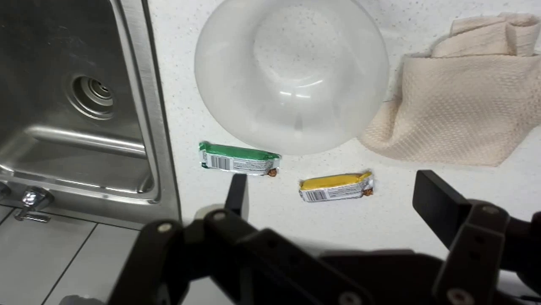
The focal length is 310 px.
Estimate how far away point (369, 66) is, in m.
0.343
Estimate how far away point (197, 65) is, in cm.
32.6
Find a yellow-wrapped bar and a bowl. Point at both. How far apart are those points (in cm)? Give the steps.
Yellow-wrapped bar: pixel (335, 187), depth ≈ 50.1 cm
Bowl: pixel (295, 123), depth ≈ 42.3 cm
Difference in the image plane ≈ 12.0 cm
Depth difference = 50.1 − 42.3 = 7.8 cm
Distance = √(difference in the image plane² + depth difference²) = √(12.0² + 7.8²) = 14.3 cm
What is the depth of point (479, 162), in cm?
44.4
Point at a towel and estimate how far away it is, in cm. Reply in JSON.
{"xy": [469, 109], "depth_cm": 39.8}
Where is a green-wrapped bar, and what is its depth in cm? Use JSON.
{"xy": [241, 159], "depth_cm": 50.0}
